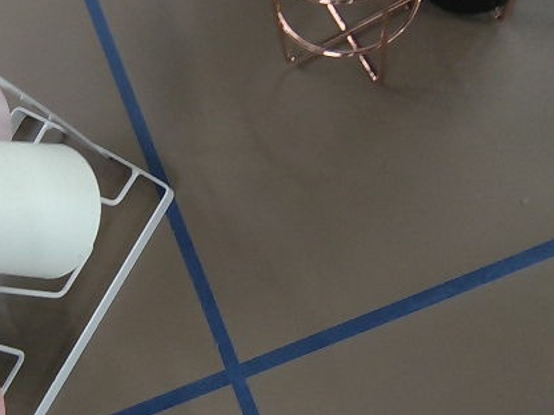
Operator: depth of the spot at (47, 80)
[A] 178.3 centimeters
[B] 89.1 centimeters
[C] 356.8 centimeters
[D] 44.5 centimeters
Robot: [D] 44.5 centimeters
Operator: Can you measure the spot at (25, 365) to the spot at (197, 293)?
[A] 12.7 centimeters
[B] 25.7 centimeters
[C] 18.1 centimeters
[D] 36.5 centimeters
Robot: [A] 12.7 centimeters
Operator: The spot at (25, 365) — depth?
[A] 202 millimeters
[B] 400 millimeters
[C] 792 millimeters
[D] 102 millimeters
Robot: [B] 400 millimeters
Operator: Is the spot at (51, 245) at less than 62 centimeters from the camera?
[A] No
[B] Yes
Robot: [B] Yes
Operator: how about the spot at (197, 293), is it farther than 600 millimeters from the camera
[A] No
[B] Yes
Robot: [A] No
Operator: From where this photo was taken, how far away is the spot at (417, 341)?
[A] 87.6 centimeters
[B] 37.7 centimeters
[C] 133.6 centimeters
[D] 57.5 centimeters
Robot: [B] 37.7 centimeters
